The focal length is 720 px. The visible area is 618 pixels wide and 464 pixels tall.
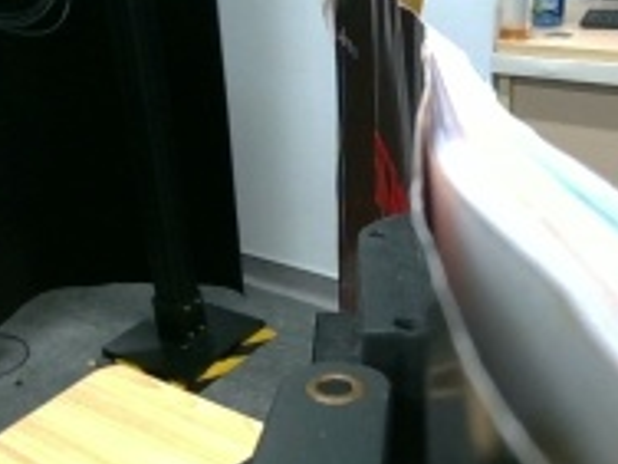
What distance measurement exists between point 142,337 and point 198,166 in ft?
1.605

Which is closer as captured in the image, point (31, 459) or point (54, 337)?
point (31, 459)

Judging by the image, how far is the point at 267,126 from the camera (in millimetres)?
1853

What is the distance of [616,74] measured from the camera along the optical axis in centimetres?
129.0

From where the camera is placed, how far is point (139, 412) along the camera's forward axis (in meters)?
0.672

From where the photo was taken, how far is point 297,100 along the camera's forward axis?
176.2cm

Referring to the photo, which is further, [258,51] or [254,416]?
[258,51]

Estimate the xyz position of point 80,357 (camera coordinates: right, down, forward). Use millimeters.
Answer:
(-566, 312, 1835)

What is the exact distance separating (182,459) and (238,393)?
104.2 centimetres

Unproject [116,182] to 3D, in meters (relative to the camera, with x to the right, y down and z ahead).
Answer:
(-0.456, -0.119, 1.750)

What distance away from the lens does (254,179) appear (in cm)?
195.3

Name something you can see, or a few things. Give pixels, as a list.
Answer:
- magazine [530, 310]

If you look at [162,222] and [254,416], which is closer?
[254,416]

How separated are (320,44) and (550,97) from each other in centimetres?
55.2

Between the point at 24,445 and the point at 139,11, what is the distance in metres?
1.111

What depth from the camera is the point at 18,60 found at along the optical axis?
1566mm

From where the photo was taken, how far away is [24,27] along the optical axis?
1517mm

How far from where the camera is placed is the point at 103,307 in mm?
2028
